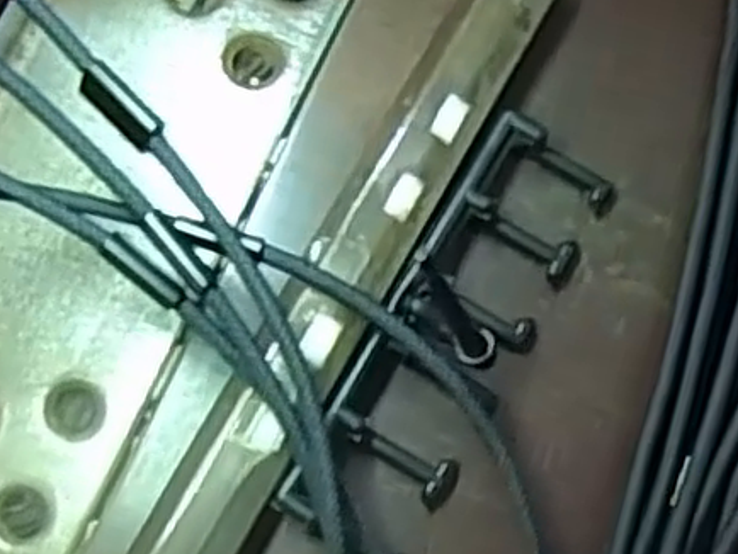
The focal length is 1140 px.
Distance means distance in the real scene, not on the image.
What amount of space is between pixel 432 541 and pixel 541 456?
33mm

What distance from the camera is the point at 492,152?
0.27 metres

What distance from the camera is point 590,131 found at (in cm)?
28.5

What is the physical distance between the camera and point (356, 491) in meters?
0.26

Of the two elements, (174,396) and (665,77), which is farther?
(665,77)

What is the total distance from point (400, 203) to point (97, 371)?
8.0cm

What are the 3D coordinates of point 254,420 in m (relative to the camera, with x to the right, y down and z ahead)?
(-0.025, 0.031, 0.241)

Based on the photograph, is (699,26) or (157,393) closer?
(157,393)

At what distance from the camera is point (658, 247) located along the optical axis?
0.28m

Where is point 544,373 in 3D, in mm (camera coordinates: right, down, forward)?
(42, 23, 272)

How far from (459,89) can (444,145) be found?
0.01m

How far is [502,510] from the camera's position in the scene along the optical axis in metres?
0.26

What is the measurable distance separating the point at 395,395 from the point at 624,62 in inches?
4.08

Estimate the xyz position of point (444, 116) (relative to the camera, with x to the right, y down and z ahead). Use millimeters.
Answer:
(17, -37, 263)

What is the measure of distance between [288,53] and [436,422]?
0.10 m

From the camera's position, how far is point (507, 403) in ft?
0.88

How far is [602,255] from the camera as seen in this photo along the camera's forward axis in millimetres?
279

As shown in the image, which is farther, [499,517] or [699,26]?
[699,26]

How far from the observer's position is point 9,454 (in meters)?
0.26

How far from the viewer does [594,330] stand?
274 mm
